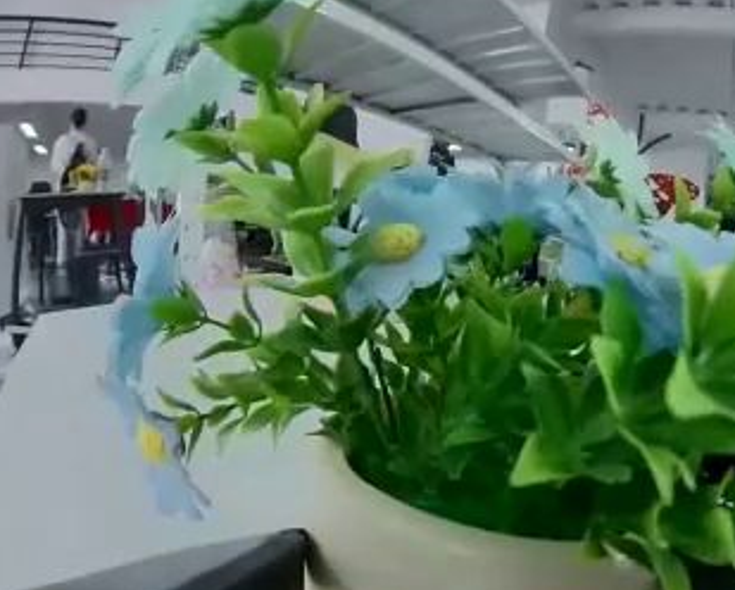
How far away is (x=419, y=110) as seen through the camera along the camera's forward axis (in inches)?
62.30

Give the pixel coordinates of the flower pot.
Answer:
[450, 584]

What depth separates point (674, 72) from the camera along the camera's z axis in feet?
7.87

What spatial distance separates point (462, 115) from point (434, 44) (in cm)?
52.2

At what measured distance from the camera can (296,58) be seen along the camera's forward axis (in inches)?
48.01

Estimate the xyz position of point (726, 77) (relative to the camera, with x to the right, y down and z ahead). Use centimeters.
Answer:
(297.0, -222.9, 202.4)

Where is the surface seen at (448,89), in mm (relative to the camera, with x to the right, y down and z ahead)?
(260, -791, 1296)

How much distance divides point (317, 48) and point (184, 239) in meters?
0.77

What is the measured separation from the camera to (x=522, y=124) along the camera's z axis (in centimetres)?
143.0

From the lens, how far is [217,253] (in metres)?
0.99

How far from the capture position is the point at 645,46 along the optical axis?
2.25 m

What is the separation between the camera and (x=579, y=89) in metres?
1.71

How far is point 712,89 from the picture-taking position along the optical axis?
2.31m
